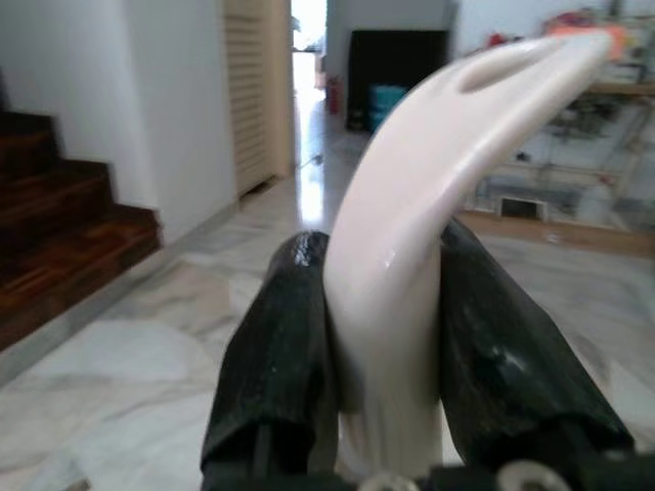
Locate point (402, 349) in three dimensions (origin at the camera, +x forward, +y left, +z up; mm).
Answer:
(66, -12, -17)

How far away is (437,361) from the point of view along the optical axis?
0.227 ft

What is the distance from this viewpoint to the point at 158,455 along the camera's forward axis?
881 millimetres

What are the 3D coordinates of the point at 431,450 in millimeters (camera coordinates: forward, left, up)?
(82, -21, -42)

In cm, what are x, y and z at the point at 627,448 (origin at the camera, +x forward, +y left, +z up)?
(8.1, -5.9, -4.0)

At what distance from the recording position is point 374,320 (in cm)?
6.3

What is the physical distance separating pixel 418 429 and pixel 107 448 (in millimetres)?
1038

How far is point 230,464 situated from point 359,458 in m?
0.028

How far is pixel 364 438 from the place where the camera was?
0.077 meters

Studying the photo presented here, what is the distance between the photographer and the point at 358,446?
7.9 centimetres

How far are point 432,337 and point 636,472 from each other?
0.067m

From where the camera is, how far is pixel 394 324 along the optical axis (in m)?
0.063

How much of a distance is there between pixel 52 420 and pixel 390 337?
115.9cm

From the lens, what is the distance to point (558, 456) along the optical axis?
82 mm

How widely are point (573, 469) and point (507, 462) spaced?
12 millimetres

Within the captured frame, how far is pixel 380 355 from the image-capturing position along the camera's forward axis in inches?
2.60

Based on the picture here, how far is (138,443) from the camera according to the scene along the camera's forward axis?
2.969ft
